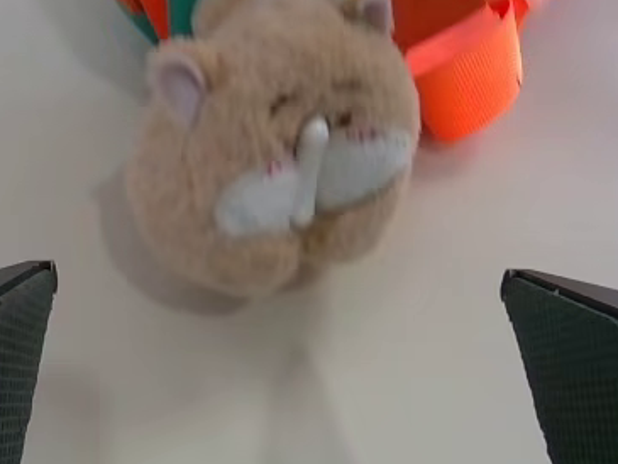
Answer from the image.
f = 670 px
1. Find the distance between the tan plush animal charm @ (270, 148) and the camera. I need it in inches.
About 5.4 in.
2. Find the distance between the spot at (270, 241) and the camera. I need it in inches.
About 5.8 in.
3. Find the distance between the spot at (281, 146) and the camera. I need it in inches.
About 5.4 in.
4. Find the distance between the spot at (281, 95) and the camera. I need it in inches.
About 5.4 in.
5. Find the distance between the spot at (34, 27) and the camera. I need it in inches.
About 8.8 in.
6. Find the distance between the spot at (153, 180) and the camera. I need it in inches.
About 5.7 in.
7. How far apart are the spot at (270, 241) and the tan plush animal charm @ (270, 148) in real space, point to point (inches)?
About 0.8 in.
8. How far does the camera sit from the spot at (234, 161) (inches)?
About 5.4 in.
